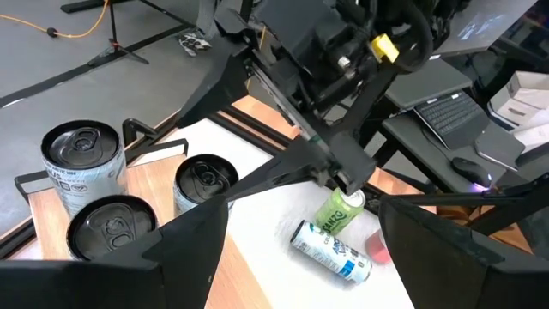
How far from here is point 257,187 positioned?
0.692 ft

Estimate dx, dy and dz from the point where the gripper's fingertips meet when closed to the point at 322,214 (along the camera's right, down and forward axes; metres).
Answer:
(0.085, 0.098, 0.465)

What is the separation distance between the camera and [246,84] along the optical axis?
0.264m

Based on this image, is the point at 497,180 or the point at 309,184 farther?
the point at 497,180

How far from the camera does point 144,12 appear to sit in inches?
105.76

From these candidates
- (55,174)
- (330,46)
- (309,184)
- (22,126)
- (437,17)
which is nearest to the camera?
(330,46)

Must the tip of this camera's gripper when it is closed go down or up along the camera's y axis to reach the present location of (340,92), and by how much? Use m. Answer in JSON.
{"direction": "up", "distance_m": 0.064}

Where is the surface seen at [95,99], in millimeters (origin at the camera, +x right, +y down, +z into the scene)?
(-1196, -378, 1814)

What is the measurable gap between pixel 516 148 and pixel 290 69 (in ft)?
3.928

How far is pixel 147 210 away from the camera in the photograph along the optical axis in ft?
0.681

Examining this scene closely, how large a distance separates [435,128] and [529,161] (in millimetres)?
571

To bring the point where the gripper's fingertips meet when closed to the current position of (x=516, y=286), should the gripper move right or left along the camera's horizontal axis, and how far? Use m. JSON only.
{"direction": "right", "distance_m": 0.035}

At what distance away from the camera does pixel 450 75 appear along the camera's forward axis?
115.2 centimetres

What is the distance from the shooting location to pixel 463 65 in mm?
3179

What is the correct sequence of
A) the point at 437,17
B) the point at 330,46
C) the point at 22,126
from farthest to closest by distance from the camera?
the point at 22,126, the point at 437,17, the point at 330,46

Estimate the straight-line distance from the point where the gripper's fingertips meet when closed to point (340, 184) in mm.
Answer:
94

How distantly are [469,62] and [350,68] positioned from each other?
3.789 metres

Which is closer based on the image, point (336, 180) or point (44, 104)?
point (336, 180)

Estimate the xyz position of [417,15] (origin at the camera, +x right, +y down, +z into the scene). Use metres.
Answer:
(0.086, -0.087, 0.168)

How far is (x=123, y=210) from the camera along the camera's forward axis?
20.1cm

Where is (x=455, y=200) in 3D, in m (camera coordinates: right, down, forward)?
(0.375, 0.091, 0.580)

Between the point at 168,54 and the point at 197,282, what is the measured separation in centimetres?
263.6

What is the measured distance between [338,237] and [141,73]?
207.1 cm

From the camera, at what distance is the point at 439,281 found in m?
0.073

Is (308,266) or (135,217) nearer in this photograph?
(135,217)

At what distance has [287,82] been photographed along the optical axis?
0.675ft

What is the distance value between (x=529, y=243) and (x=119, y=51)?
2696mm
